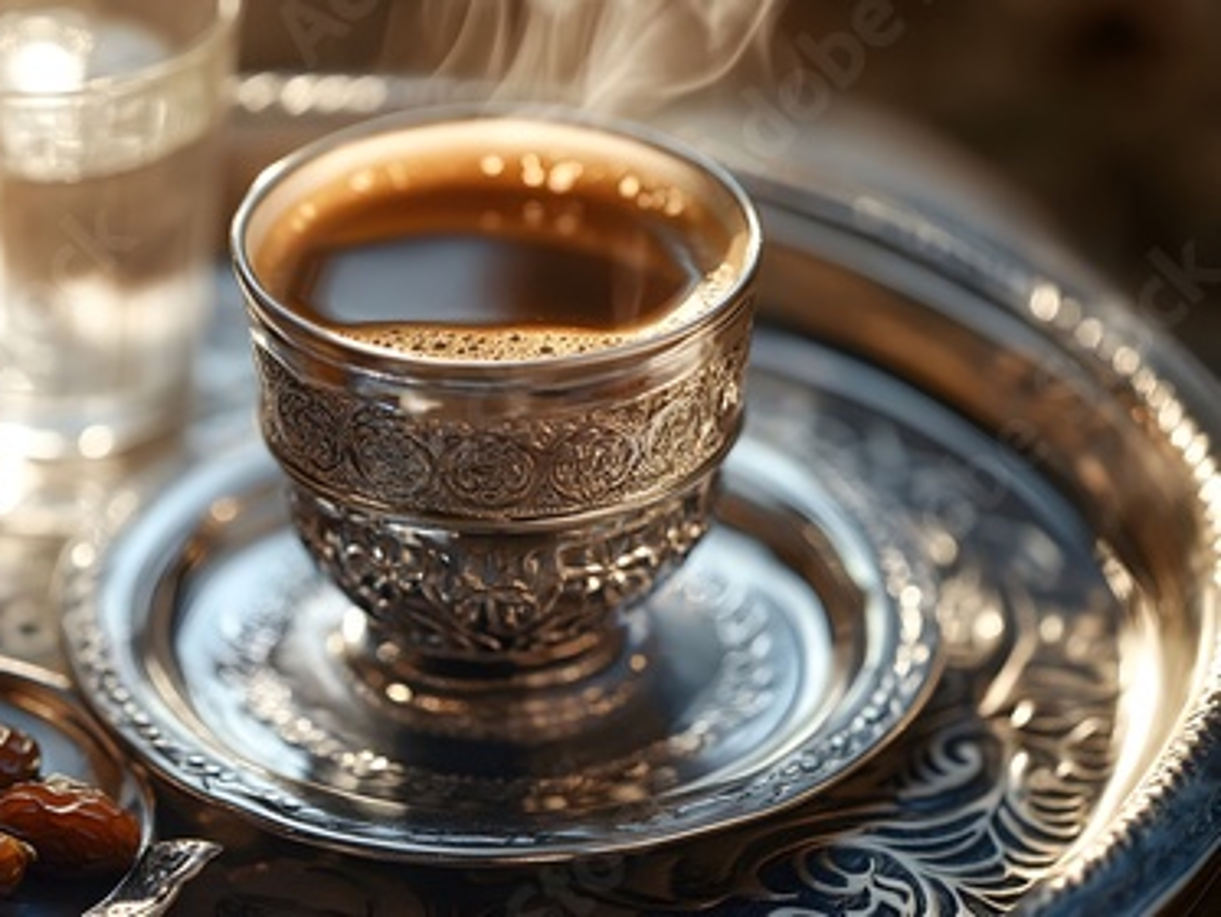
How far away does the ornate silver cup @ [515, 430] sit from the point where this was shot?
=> 0.496 metres.
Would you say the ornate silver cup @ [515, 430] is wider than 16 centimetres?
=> No.
